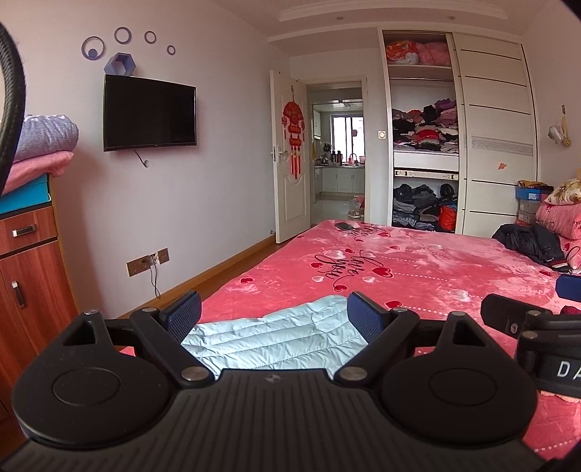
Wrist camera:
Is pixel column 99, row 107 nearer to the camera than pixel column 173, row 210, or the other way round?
pixel column 99, row 107
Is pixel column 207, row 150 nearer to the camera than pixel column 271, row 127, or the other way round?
pixel column 207, row 150
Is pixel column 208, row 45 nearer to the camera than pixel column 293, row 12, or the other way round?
pixel column 208, row 45
